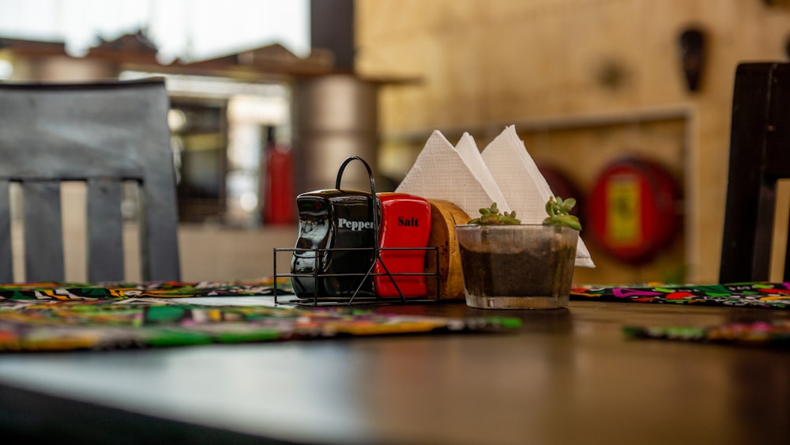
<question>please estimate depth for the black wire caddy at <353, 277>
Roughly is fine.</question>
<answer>46 in</answer>
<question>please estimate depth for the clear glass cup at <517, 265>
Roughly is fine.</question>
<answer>43 in</answer>
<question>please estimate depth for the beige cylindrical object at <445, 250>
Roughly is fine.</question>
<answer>48 in</answer>
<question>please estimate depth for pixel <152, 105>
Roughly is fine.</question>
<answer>67 in</answer>
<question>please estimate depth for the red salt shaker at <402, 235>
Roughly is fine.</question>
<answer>48 in</answer>
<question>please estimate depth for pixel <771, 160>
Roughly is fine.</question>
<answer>62 in</answer>
